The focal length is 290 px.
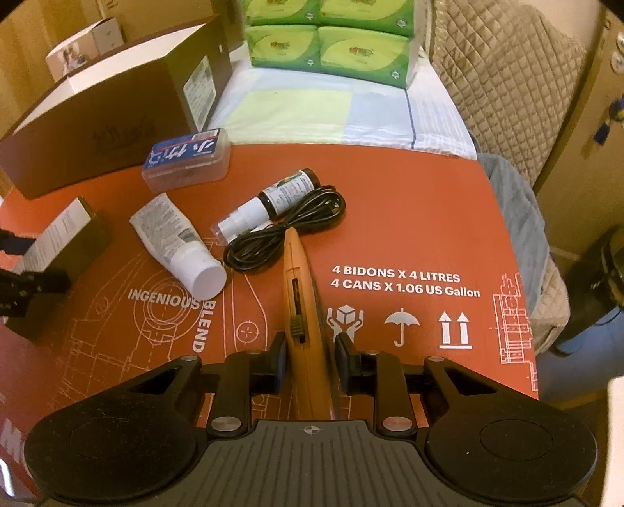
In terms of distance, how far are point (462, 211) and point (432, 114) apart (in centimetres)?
16.4

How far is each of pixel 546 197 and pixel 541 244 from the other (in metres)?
0.276

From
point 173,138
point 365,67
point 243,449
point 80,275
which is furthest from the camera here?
point 365,67

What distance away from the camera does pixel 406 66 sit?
30.5 centimetres

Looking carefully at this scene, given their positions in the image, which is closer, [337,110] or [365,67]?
[337,110]

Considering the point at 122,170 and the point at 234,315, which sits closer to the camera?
the point at 234,315

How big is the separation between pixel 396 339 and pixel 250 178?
18.7cm

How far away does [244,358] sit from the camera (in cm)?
8.9

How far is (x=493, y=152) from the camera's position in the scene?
0.598m

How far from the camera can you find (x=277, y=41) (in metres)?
0.347

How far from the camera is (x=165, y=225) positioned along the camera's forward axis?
0.214 m

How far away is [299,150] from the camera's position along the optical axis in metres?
0.273

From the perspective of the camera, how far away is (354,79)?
358 millimetres

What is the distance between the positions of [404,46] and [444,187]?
0.714 feet

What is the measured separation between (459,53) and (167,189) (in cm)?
60.0

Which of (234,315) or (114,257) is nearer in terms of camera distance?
(234,315)

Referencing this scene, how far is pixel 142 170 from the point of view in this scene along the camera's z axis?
23.6 centimetres

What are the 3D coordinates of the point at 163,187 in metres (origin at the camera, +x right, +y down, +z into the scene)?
(-0.145, -0.081, 0.253)

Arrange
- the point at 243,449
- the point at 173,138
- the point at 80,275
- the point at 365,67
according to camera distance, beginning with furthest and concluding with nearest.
the point at 365,67 > the point at 173,138 > the point at 80,275 > the point at 243,449

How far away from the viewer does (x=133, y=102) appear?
0.216m

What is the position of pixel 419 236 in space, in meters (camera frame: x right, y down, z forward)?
(0.082, -0.026, 0.211)

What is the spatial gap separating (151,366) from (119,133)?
0.249m

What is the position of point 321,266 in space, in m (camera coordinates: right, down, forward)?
(0.007, -0.002, 0.201)
